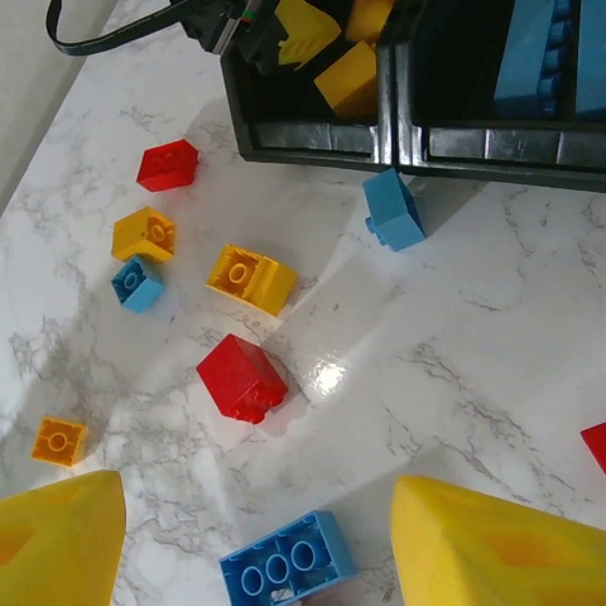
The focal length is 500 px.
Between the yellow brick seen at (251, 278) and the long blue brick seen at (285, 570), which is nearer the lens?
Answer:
The long blue brick is the nearer one.
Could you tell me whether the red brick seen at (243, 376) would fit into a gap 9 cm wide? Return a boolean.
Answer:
True
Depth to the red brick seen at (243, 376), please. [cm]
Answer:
I'd say 28.0 cm.
